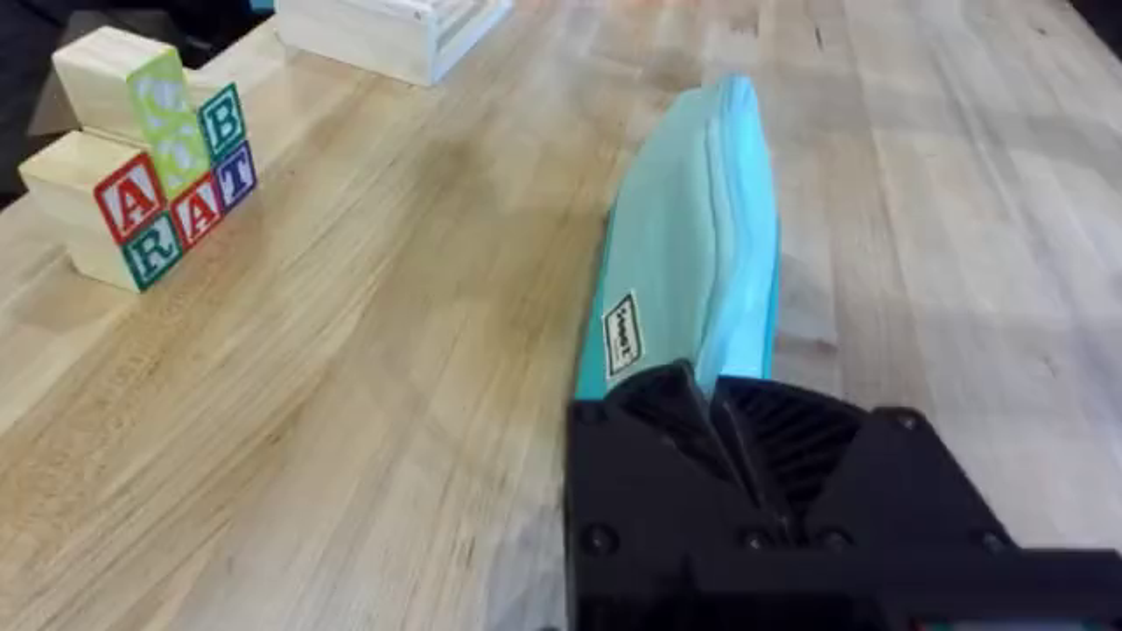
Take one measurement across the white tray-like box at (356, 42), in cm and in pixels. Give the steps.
Actual span ≈ 13.0 cm
Edges: (286, 42), (475, 42)
Apparent span = 475 − 286 = 189 px
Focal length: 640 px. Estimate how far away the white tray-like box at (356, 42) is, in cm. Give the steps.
Depth = focal length × actual span / apparent span = 640 × 13.0 / 189 = 44.0 cm
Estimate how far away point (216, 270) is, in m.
0.297
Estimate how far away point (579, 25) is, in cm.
53.2
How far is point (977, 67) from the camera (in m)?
0.612
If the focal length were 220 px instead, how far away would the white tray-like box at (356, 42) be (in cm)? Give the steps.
Depth = focal length × actual span / apparent span = 220 × 13.0 / 189 = 15.1 cm
